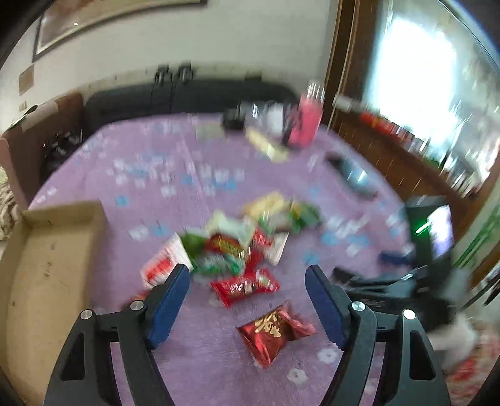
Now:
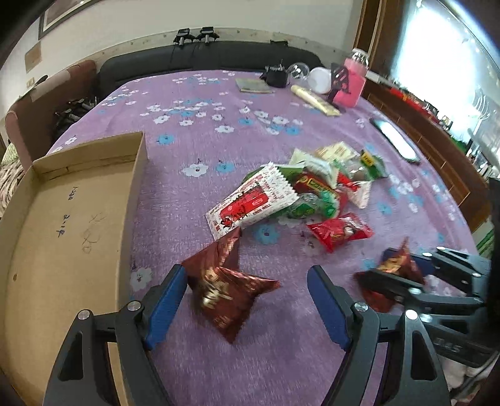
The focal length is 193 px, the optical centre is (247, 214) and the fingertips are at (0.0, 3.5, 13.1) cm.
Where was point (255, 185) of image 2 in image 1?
[165, 253]
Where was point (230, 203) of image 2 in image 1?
[150, 266]
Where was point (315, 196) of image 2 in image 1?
[222, 258]
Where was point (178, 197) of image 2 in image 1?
[124, 256]
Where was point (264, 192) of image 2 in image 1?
[170, 260]
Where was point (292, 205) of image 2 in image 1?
[199, 267]
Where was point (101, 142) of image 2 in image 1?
[70, 206]
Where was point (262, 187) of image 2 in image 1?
[169, 255]
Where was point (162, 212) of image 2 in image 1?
[113, 268]
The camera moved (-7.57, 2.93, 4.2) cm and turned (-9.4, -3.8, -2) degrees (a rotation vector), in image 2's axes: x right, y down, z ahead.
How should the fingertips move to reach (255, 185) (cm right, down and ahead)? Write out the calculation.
Match in image 1: (165, 253)
Lens distortion: too large to triangulate
Depth by eye ~ 14.5 cm
Right of the camera = (x - centre x) * depth / focal length = (255 - 247) * 14.5 / 193 = 0.6 cm
Down from the camera = (y - centre y) * depth / focal length = (185 - 214) * 14.5 / 193 = -2.2 cm
Offset = (right, down, depth) - fingertips = (0.6, -2.2, 14.5) - (0.0, 3.5, 13.1) = (0.6, -5.7, 1.4) cm
Would closing now pinch that exact spot? no
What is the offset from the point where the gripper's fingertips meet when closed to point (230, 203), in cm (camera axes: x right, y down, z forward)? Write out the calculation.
Match in image 1: (150, 266)
Lens distortion: too large to triangulate
Depth by eye ~ 14.8 cm
Right of the camera = (x - centre x) * depth / focal length = (230 - 247) * 14.8 / 193 = -1.3 cm
Down from the camera = (y - centre y) * depth / focal length = (203 - 214) * 14.8 / 193 = -0.8 cm
Offset = (right, down, depth) - fingertips = (-1.3, -0.8, 14.8) - (0.0, 3.5, 13.1) = (-1.3, -4.3, 1.7) cm
Would closing now pinch that exact spot? no
